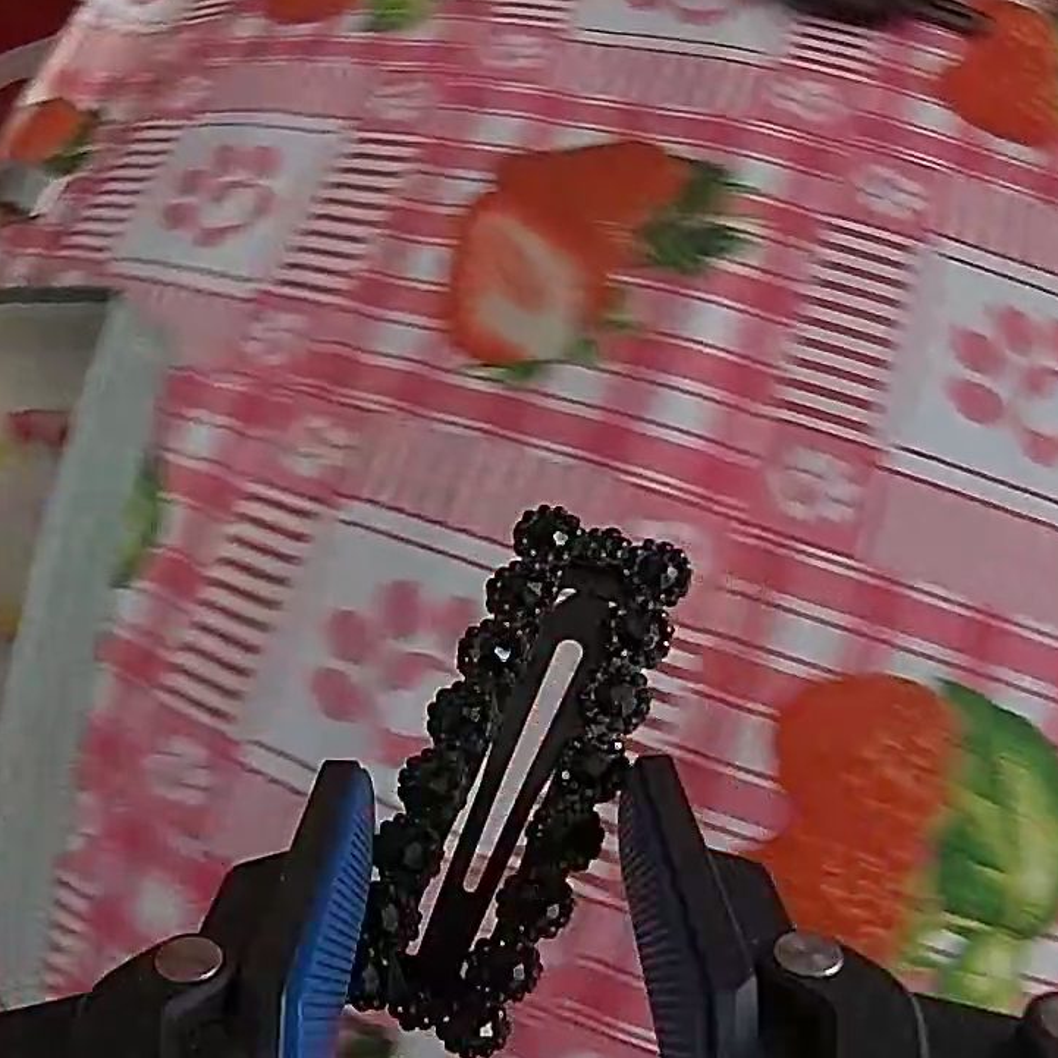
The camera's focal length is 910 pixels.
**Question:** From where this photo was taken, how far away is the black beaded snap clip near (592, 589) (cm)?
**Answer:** Looks like 12.8 centimeters.

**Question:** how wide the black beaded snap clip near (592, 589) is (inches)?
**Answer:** 1.0 inches or so.

